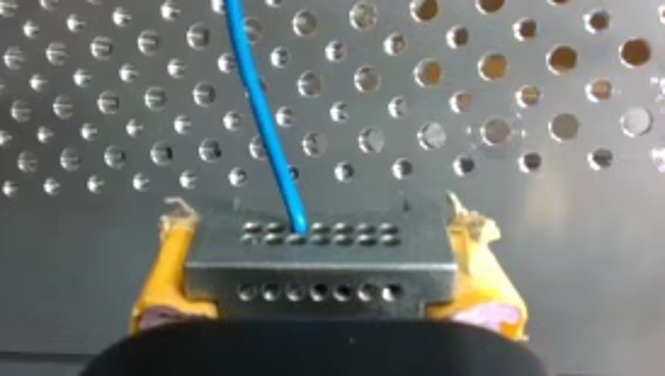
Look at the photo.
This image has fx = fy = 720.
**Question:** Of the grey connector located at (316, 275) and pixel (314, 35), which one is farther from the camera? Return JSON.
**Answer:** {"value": "pixel (314, 35)"}

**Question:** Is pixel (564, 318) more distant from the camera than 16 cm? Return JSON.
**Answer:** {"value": true}

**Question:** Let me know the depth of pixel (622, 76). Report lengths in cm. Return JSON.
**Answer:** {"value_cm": 22}

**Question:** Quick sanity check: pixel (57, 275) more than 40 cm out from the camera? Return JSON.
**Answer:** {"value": false}

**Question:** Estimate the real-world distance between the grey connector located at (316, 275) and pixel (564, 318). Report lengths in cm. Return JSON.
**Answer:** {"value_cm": 14}

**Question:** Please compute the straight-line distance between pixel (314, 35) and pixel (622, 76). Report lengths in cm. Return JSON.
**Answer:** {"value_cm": 10}

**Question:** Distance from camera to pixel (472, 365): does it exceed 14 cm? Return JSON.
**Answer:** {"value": false}

